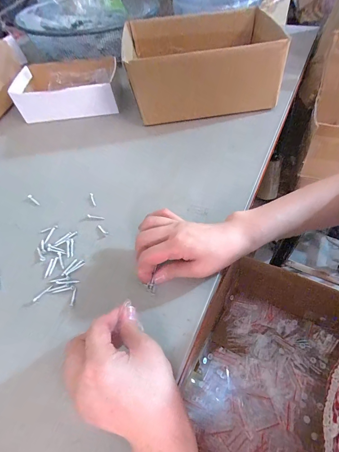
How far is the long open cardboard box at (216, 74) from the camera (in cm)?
59.8
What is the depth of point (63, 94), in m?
0.588
